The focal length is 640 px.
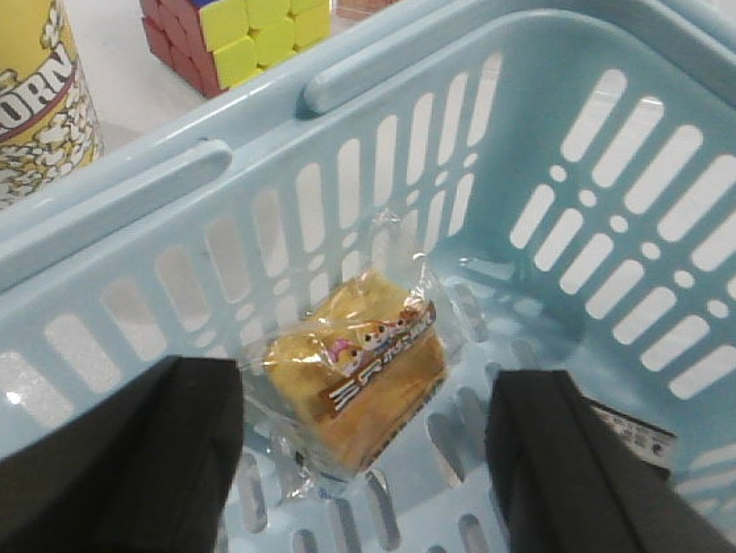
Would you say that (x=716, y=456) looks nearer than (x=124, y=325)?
No

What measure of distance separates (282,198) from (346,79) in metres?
0.048

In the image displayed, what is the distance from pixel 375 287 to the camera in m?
0.287

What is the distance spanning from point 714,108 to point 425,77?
0.355ft

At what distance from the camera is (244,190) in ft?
0.706

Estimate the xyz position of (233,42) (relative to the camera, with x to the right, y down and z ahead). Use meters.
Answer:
(-0.080, -0.139, 0.383)

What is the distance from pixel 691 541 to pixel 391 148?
20.6 cm

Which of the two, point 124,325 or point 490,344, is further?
point 490,344

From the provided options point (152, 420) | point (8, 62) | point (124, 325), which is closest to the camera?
point (152, 420)

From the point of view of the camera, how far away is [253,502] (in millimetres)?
319

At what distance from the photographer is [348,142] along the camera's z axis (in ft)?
0.778

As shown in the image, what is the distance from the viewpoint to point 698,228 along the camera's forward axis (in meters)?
0.273

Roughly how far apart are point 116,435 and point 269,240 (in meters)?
0.164

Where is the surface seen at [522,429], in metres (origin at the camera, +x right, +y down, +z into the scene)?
(0.022, 0.022, 0.094)

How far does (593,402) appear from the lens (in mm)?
299

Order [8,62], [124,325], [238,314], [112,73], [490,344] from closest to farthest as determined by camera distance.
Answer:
[124,325] < [238,314] < [8,62] < [490,344] < [112,73]

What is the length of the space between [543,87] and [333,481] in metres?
0.210

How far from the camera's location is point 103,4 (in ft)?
1.573

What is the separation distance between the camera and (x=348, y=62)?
213mm

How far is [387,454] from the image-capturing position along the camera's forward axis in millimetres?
333

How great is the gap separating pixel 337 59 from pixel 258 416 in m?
0.191

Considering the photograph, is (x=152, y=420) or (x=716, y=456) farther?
(x=716, y=456)

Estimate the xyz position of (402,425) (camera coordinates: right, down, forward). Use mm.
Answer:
(17, 73, 320)
